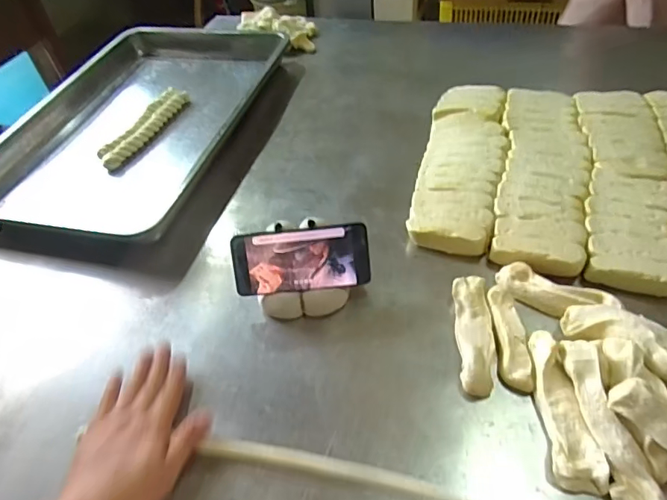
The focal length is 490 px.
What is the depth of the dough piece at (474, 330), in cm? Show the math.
Opposite edges: (467, 276), (482, 398)
Physical size across the line of sight ≈ 13.5 cm
Size in pixels = √((482 - 467)² + (398 - 276)²) = 123 px
Distance from the camera = focal length · physical size / size in pixels = 490 · 13.5 / 123 = 53.8 cm
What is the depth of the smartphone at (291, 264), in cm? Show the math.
Opposite edges: (233, 267), (368, 253)
Physical size across the line of sight ≈ 16.5 cm
Size in pixels = √((368 - 233)² + (267 - 253)²) = 136 px
Distance from the camera = focal length · physical size / size in pixels = 490 · 16.5 / 136 = 59.4 cm
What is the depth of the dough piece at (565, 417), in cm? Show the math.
Opposite edges: (549, 332), (585, 493)
Physical size across the line of sight ≈ 15.9 cm
Size in pixels = √((585 - 549)² + (493 - 332)²) = 165 px
Distance from the camera = focal length · physical size / size in pixels = 490 · 15.9 / 165 = 47.2 cm
